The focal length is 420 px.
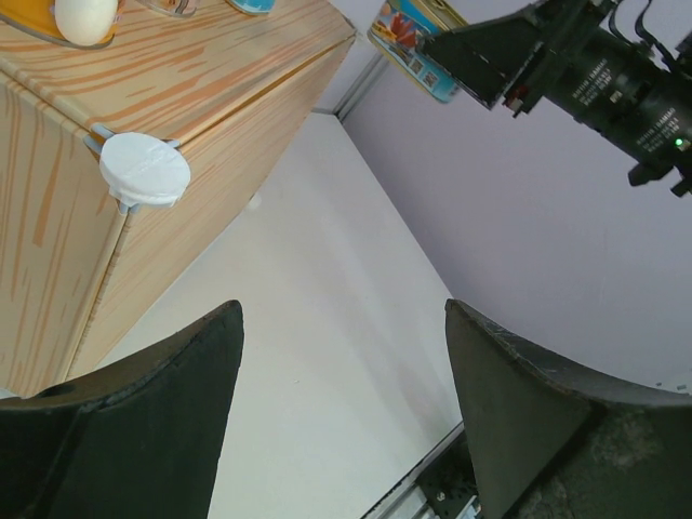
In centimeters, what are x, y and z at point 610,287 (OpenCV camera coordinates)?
(47.4, 4.8, 75.6)

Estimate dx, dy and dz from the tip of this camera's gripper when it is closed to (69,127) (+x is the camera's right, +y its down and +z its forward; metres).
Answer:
(-0.116, -0.075, 0.027)

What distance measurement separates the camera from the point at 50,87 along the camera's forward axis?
0.18 m

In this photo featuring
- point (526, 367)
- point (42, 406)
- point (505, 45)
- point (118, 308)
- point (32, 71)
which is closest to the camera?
point (42, 406)

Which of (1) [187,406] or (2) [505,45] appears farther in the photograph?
(2) [505,45]

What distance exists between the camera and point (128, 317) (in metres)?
0.39

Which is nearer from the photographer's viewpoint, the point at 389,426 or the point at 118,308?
the point at 118,308

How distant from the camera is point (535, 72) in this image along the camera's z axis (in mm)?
299

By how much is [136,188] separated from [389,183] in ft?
2.91

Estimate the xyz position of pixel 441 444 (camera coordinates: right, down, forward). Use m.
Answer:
(0.142, 0.283, 0.641)

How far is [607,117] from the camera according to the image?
0.30 m

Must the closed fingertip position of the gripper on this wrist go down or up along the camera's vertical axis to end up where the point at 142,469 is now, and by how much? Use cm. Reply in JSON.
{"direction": "down", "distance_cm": 2.0}

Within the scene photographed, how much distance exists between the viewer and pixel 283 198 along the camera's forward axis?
2.428 feet

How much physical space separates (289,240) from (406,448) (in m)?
0.36

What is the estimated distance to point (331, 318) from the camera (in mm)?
649

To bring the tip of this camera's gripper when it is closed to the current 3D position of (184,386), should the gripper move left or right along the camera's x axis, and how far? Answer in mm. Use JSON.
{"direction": "left", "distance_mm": 36}

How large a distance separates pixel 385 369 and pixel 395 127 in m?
0.59

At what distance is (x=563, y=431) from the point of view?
67 millimetres

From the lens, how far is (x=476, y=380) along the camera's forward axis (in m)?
0.11

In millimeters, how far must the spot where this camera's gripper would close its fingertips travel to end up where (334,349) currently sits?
485

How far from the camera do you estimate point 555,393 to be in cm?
7.1

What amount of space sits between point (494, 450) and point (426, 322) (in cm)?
70.3

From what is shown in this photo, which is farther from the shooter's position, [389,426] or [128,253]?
[389,426]

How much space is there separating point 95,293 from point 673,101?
395 mm

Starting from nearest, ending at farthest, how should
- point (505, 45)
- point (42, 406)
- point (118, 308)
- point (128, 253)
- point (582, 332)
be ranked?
point (42, 406)
point (128, 253)
point (505, 45)
point (118, 308)
point (582, 332)

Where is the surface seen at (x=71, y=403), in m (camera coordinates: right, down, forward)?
(-0.042, 0.022, 0.064)

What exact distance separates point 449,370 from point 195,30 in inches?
25.66
